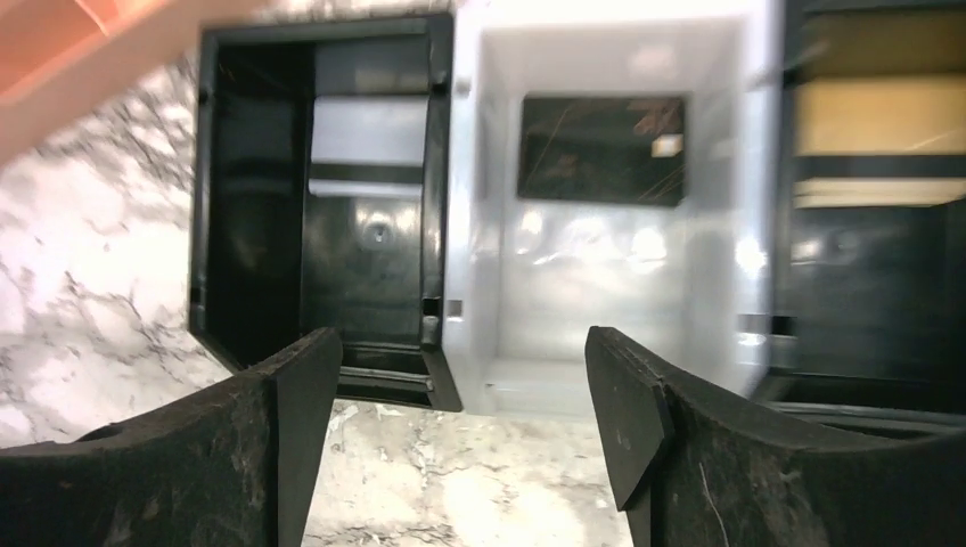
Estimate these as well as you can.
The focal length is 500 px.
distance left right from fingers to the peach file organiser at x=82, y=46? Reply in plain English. Close to 0.244 meters left.
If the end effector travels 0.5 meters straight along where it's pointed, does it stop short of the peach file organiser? No
